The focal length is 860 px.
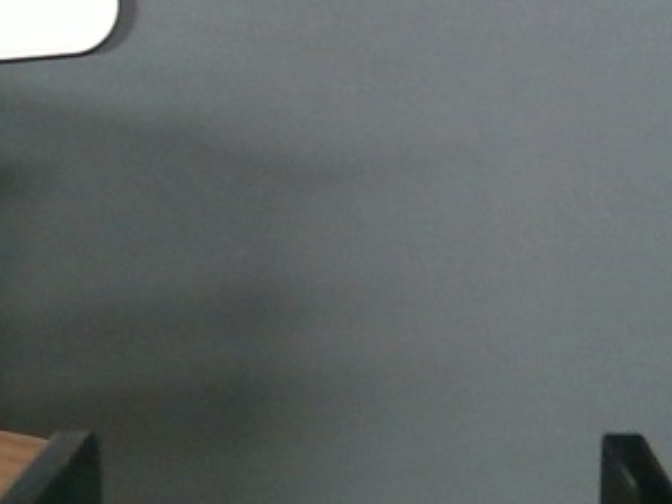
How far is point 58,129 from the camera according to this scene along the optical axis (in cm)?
60.9

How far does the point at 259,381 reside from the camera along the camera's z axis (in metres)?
0.648

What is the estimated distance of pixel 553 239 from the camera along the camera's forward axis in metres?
0.602

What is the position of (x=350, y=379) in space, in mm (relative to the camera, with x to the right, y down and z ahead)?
(12, 92, 642)

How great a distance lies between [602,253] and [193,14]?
1.092 ft

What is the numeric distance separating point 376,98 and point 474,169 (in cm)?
8.4

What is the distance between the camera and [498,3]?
561 mm

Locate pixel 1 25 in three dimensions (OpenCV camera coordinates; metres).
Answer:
(-0.232, -0.158, 0.592)

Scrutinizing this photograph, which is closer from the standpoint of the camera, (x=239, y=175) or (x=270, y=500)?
(x=239, y=175)

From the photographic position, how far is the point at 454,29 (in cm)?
56.8

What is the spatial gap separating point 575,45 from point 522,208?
0.394 feet

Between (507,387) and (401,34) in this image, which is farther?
(507,387)

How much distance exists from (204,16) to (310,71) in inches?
3.23

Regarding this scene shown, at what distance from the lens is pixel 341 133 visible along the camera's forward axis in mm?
594

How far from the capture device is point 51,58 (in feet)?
1.954

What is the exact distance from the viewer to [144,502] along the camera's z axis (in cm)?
68.3

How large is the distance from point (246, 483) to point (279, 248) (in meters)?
0.186

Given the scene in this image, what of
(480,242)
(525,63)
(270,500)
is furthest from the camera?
(270,500)

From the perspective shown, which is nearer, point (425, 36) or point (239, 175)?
point (425, 36)

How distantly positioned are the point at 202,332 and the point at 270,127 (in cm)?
16.1

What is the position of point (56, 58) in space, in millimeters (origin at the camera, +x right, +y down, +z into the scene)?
(-194, -136, 595)

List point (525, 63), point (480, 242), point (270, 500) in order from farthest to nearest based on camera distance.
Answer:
1. point (270, 500)
2. point (480, 242)
3. point (525, 63)

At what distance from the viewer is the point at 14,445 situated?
0.666 metres
